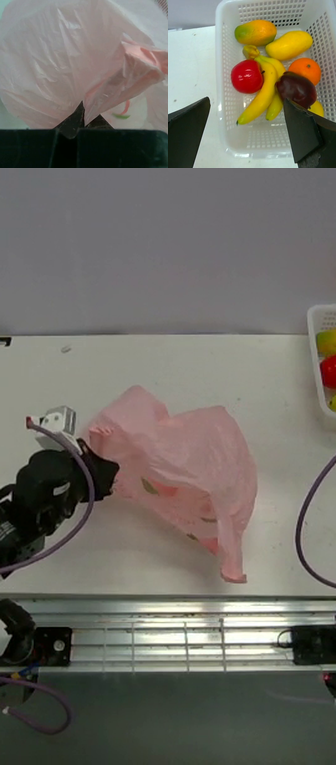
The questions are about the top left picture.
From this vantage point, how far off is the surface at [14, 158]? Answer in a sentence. That's 31 millimetres.
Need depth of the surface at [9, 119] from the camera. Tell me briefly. Depth: 305 millimetres.
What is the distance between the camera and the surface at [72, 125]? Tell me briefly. 89 millimetres or so.
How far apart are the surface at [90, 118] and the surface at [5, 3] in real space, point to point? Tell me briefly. About 379 millimetres apart.
